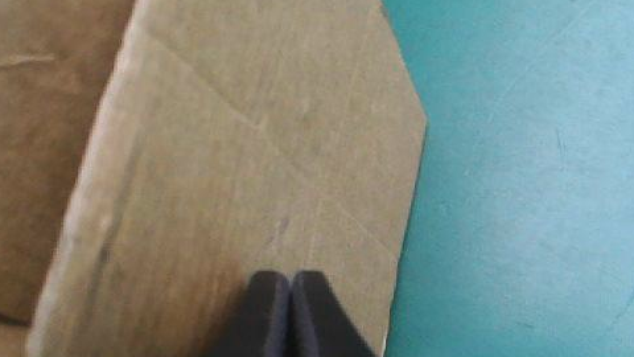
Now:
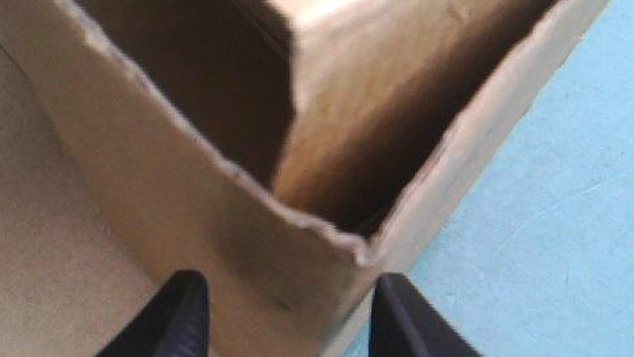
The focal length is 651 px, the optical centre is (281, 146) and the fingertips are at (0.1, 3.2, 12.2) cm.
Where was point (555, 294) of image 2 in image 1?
[550, 162]
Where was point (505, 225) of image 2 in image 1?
[479, 110]
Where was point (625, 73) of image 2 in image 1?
out of view
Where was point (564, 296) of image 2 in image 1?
[561, 161]
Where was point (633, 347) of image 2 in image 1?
out of view
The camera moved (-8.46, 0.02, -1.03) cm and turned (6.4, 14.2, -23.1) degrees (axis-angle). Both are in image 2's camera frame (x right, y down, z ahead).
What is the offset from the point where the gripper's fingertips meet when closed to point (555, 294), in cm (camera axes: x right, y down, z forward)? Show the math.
Match in image 1: (550, 162)
Lens distortion: small
Corrected for the turn = (550, 162) rotated by (-6.4, -14.2, 23.1) degrees = (342, 299)
Shift in x = 342 − 555 = -213 px
Pixels from centre = 342 − 281 = 61 px
Depth = (focal length × move right − pixels from centre × move ahead) ÷ shift = (651 × (-8.46) − 61 × (-1.03)) ÷ (-213) = (-5507.46 − (-62.83)) ÷ (-213) = -5444.63 ÷ (-213) = 25.6 cm
Right of the camera = (x − centre x) × depth ÷ focal length = (555 − 281) × 25.6 ÷ 651 = 10.8 cm
Down from the camera = (y − centre y) × depth ÷ focal length = (294 − 146) × 25.6 ÷ 651 = 5.8 cm
Offset = (right, down, depth) − fingertips = (10.8, 5.8, 25.6) − (0.1, 3.2, 12.2) = (10.7, 2.6, 13.4) cm
Would the fingertips close on that exact spot? no
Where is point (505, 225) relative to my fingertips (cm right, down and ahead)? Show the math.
Match in image 1: (479, 110)
Lens distortion: small
Corrected for the turn = (479, 110) rotated by (-6.4, -14.2, 23.1) degrees = (301, 227)
Shift in x = 301 − 505 = -204 px
Pixels from centre = 301 − 281 = 20 px
Depth = (focal length × move right − pixels from centre × move ahead) ÷ shift = (651 × (-8.46) − 20 × (-1.03)) ÷ (-204) = (-5507.46 − (-20.6)) ÷ (-204) = -5486.86 ÷ (-204) = 26.9 cm
Right of the camera = (x − centre x) × depth ÷ focal length = (505 − 281) × 26.9 ÷ 651 = 9.3 cm
Down from the camera = (y − centre y) × depth ÷ focal length = (225 − 146) × 26.9 ÷ 651 = 3.3 cm
Offset = (right, down, depth) − fingertips = (9.3, 3.3, 26.9) − (0.1, 3.2, 12.2) = (9.2, 0.1, 14.7) cm
Would the fingertips close on that exact spot? no
